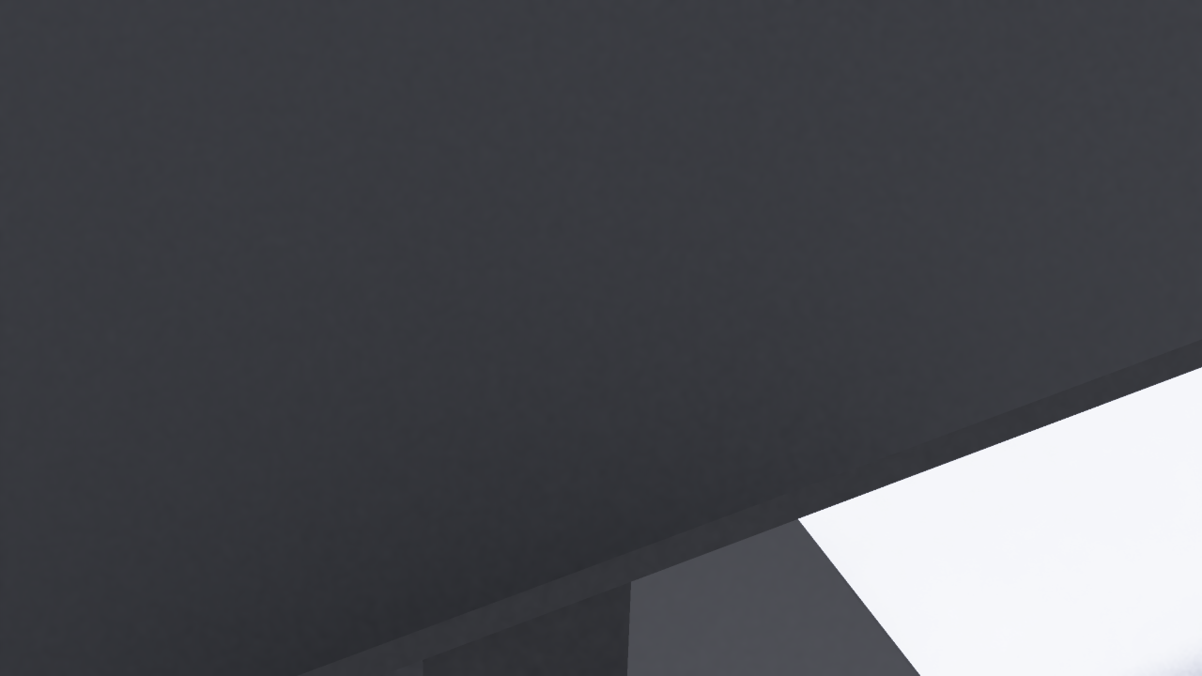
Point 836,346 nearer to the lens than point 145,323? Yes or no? No.
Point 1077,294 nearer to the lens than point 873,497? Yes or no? Yes.
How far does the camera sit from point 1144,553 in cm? ~93 cm.
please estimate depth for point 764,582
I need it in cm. ~91 cm.
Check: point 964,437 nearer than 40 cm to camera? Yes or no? No.
